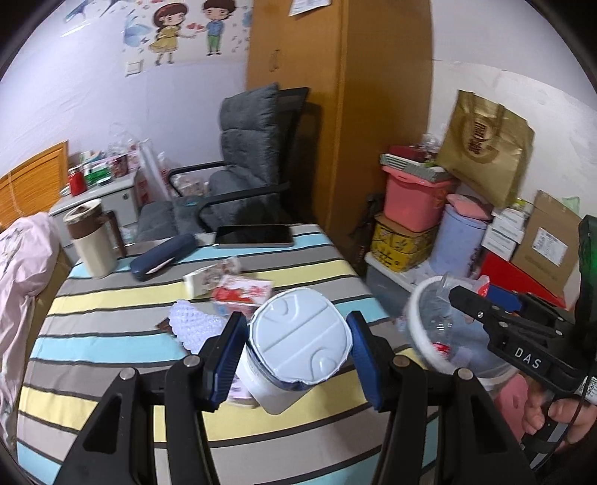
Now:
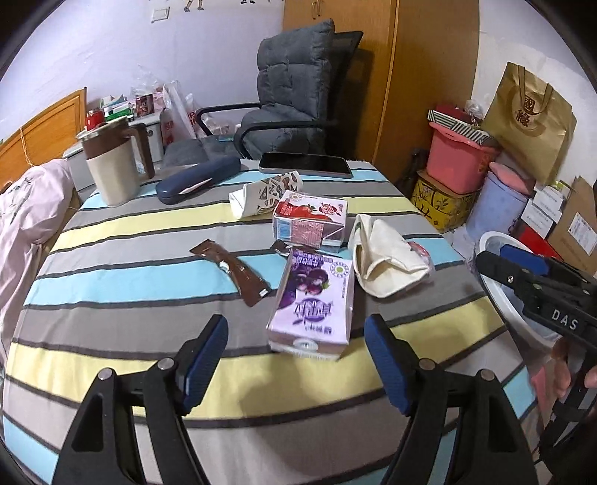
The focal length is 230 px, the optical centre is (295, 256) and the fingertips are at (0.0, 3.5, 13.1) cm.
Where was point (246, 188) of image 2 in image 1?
[192, 278]
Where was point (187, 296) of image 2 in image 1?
[155, 361]
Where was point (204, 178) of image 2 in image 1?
[167, 257]
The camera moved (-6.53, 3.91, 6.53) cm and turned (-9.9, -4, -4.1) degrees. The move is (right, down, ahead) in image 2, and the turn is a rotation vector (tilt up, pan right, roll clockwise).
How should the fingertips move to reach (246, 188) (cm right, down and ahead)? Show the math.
Same point in image 1: (192, 278)
Lens distortion: too large to triangulate
Depth by eye ≈ 21.9 cm
Right of the camera ≈ -4.9 cm
Down from the camera ≈ -6.8 cm
From the fingertips = (right, down, depth) − fingertips = (-4.9, -6.8, 21.9) − (0.0, 3.5, 13.1) = (-4.9, -10.3, 8.8) cm
If I closed now, would that point be between the fingertips? no
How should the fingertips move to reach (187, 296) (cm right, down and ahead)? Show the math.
Same point in image 1: (155, 361)
Lens distortion: too large to triangulate
Depth by eye ≈ 18.1 cm
Right of the camera ≈ -9.3 cm
Down from the camera ≈ 3.5 cm
From the fingertips = (right, down, depth) − fingertips = (-9.3, 3.5, 18.1) − (0.0, 3.5, 13.1) = (-9.3, 0.0, 5.0) cm
If I closed now, would that point be between the fingertips? no
